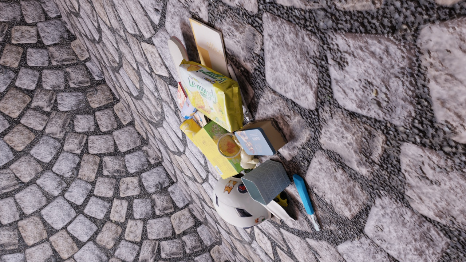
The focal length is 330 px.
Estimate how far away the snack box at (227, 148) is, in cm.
124.9
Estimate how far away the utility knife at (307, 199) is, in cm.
98.8
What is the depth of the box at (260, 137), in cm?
94.2
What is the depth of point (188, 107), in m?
1.244
